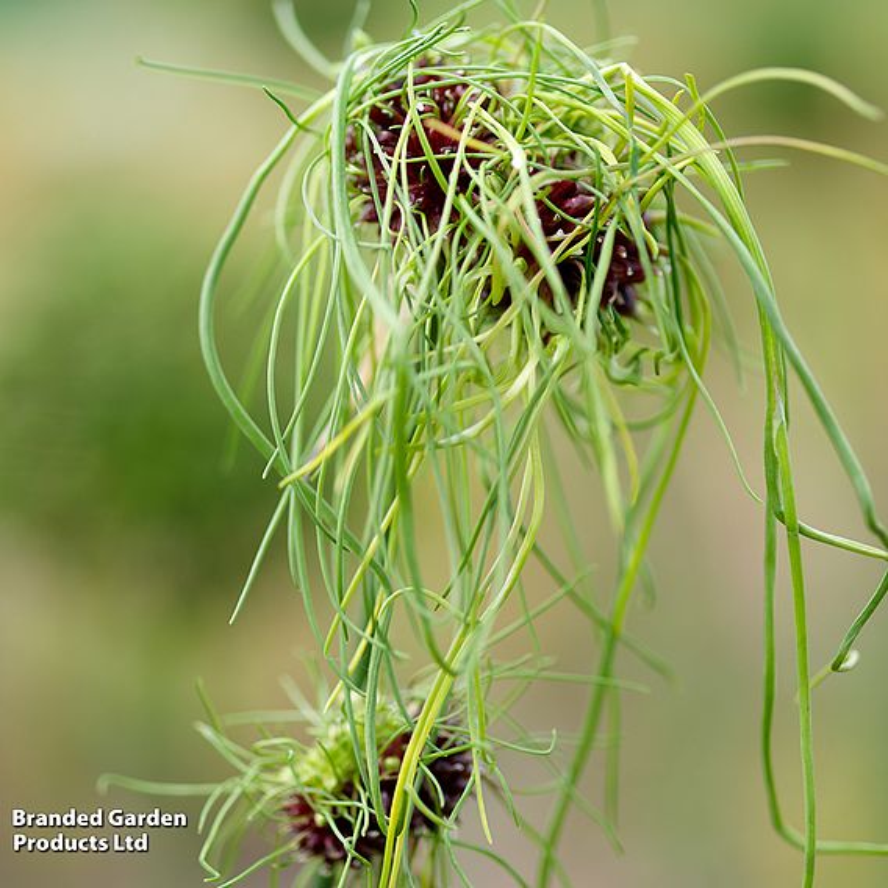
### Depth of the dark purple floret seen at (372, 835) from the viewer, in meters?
Measured from the camera, the dark purple floret seen at (372, 835) is 0.210 m away.

